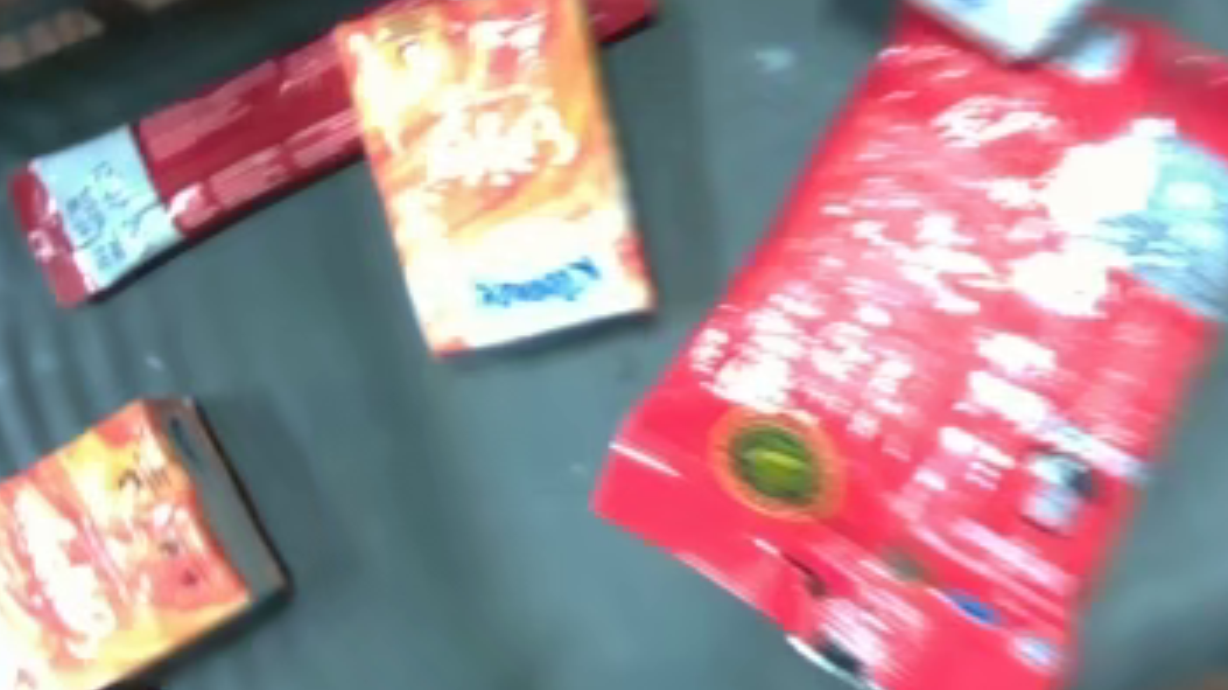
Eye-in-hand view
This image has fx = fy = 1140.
> Reading the scene right to left like a line of text, which comes first, the orange packet located at (470, 68) or the red packet located at (883, 453)? Return JSON.
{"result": "the red packet"}
> Starting your eye at the orange packet located at (470, 68) in the image and moving it to the red packet located at (883, 453), does your gaze move left or right? Return JSON.
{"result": "right"}
> If the robot must push one through a tight opening, which is the riskier choice, the red packet located at (883, 453) or the orange packet located at (470, 68)? Return JSON.
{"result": "the red packet"}
> If paint floods the photo upward from the bottom, does the red packet located at (883, 453) stay clear of it longer than the orange packet located at (470, 68)? Return JSON.
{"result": "no"}
